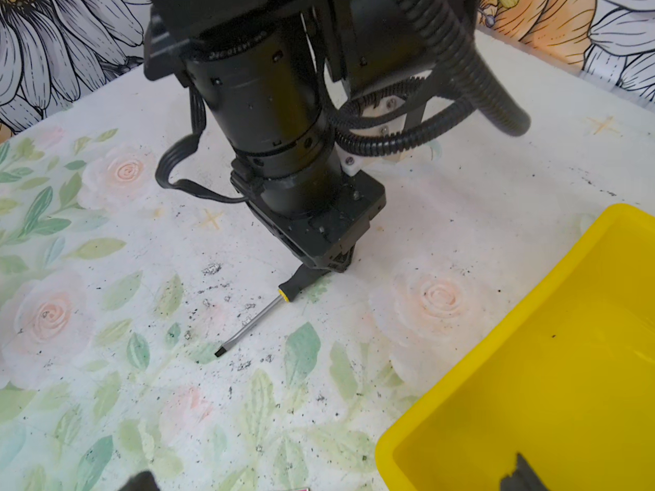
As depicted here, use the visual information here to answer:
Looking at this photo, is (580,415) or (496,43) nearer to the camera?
(580,415)

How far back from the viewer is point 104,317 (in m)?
0.323

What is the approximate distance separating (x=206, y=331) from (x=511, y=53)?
18.32 inches

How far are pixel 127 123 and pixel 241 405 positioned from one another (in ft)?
1.267

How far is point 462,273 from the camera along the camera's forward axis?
11.93 inches

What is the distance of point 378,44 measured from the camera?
0.520 feet

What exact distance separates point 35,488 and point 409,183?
1.315 ft

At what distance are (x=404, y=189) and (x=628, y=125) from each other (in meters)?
0.243

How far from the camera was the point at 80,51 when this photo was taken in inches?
20.95

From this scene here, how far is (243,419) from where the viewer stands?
26.0cm

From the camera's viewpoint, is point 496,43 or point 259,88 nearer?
point 259,88

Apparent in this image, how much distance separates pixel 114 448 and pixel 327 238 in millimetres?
228

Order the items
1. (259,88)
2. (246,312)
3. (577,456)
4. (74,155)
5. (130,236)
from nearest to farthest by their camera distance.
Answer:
(259,88) < (577,456) < (246,312) < (130,236) < (74,155)

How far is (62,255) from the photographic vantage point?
37.0cm

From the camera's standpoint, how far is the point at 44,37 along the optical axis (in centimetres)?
49.9

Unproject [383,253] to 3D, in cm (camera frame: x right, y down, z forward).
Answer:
(5.1, 0.9, 32.3)

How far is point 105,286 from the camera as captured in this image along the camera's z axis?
1.122 ft

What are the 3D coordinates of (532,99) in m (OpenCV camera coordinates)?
(0.229, -0.150, 0.408)

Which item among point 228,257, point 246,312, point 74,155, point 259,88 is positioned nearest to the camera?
point 259,88

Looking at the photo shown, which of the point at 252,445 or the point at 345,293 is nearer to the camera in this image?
the point at 252,445

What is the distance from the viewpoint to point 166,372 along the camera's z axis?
0.288 m

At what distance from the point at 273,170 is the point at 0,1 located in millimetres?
500

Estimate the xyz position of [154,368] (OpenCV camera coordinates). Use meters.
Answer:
(-0.148, 0.099, 0.291)
